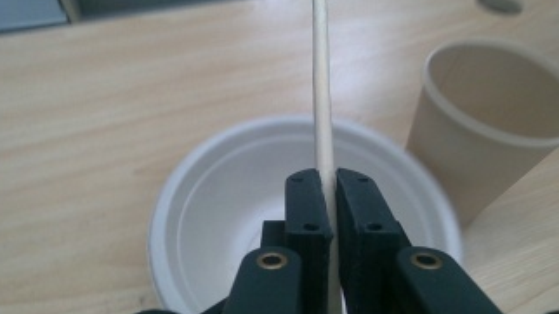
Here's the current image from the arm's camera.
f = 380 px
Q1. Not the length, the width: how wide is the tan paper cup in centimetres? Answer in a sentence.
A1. The estimated width of the tan paper cup is 7.9 cm.

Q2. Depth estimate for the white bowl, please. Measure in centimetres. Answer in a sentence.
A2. Relative to the camera, the white bowl sits at a depth of 19.3 cm.

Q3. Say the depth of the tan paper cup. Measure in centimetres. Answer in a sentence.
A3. The tan paper cup is at a depth of 20.9 cm.

